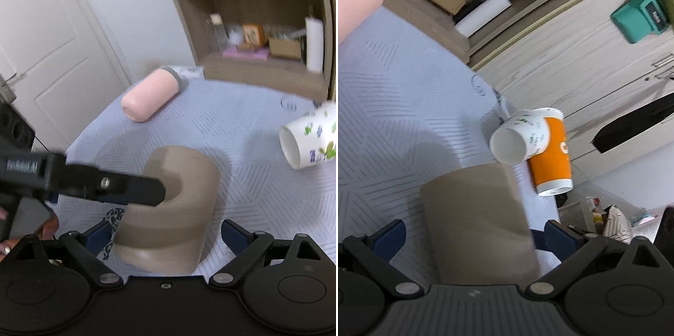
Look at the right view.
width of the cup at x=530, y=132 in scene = 5.9 centimetres
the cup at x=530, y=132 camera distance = 28.5 centimetres
